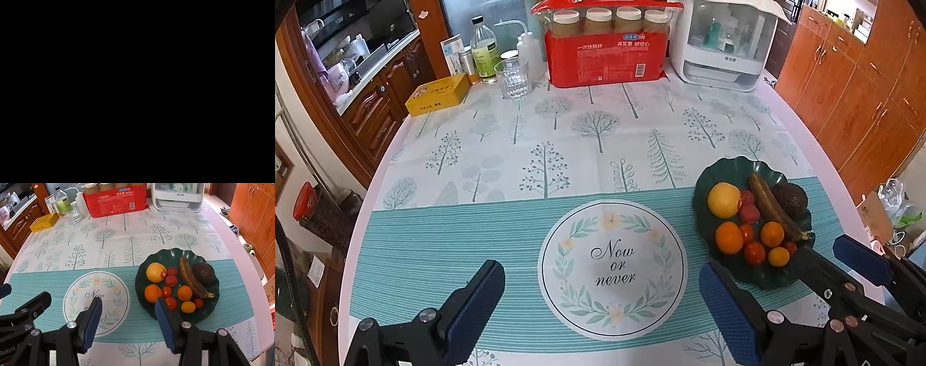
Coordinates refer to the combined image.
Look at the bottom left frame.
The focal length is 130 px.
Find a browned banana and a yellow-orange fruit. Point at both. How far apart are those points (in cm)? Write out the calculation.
Browned banana: pixel (190, 279), depth ~ 31.0 cm
Yellow-orange fruit: pixel (156, 272), depth ~ 32.8 cm
Offset across the image ~ 9.2 cm
Depth offset = 32.8 - 31.0 = 1.8 cm
Total distance = sqrt(offset across the image**2 + depth offset**2) = sqrt(9.2**2 + 1.8**2) = 9.4 cm
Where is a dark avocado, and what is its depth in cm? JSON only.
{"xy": [203, 273], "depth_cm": 30.2}
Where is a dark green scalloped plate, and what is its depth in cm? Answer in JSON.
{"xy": [176, 254], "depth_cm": 39.3}
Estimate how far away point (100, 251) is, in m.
0.47
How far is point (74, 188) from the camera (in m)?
0.56
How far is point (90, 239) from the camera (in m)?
0.52
